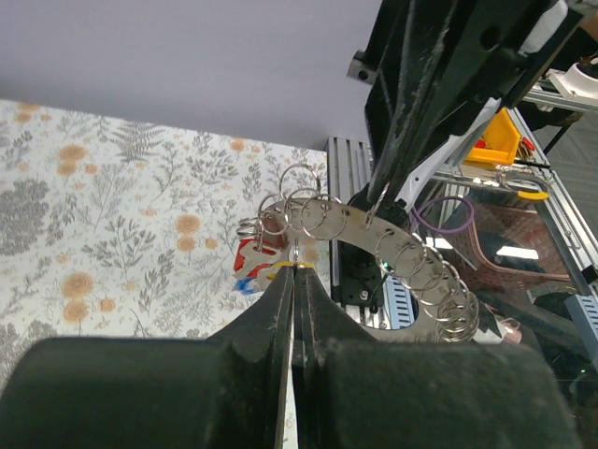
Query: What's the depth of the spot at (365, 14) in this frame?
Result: That's 24.4 inches.
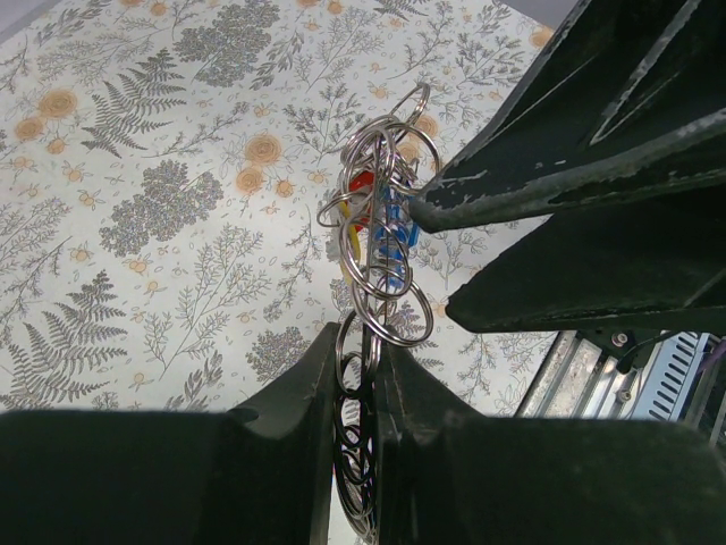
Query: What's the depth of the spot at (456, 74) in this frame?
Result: That's 21.4 inches.
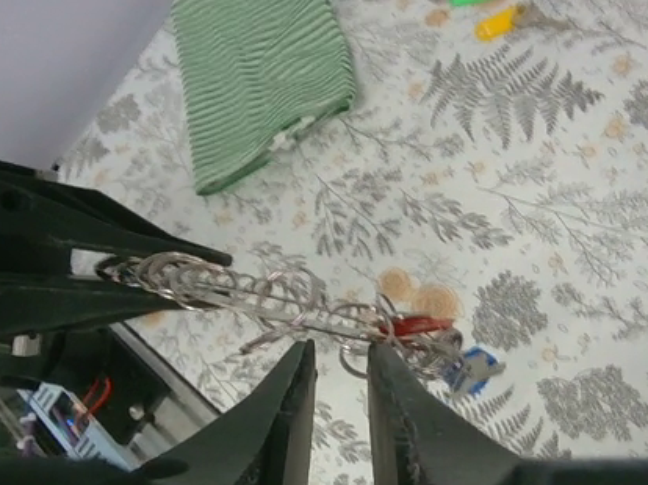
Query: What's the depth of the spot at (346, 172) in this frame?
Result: That's 22.8 inches.
